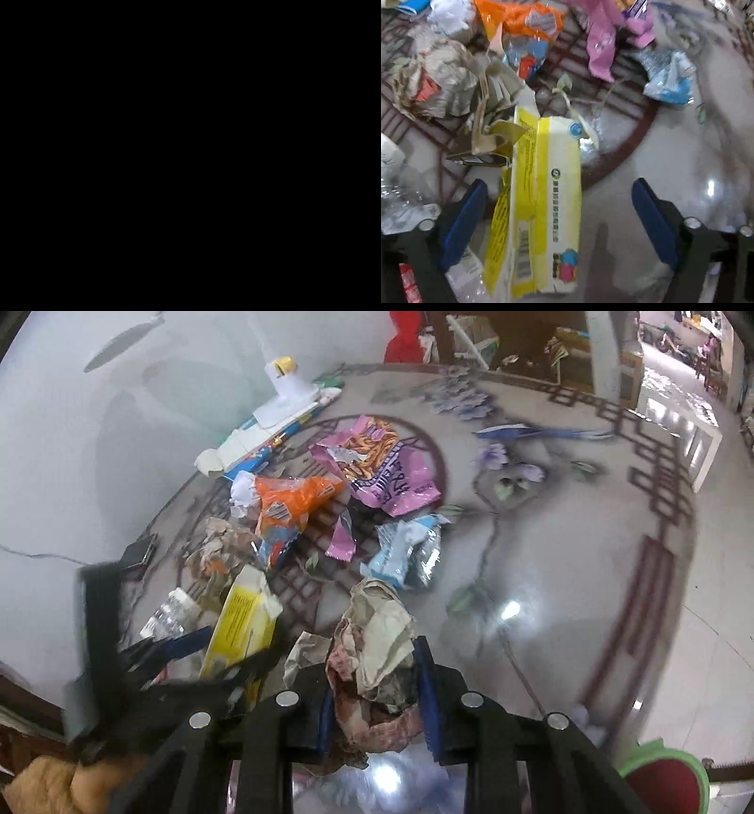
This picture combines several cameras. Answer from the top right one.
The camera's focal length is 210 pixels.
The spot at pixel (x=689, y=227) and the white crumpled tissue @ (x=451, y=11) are 26 cm apart.
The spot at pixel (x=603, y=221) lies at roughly 15 cm from the camera.
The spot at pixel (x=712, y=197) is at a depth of 17 cm.
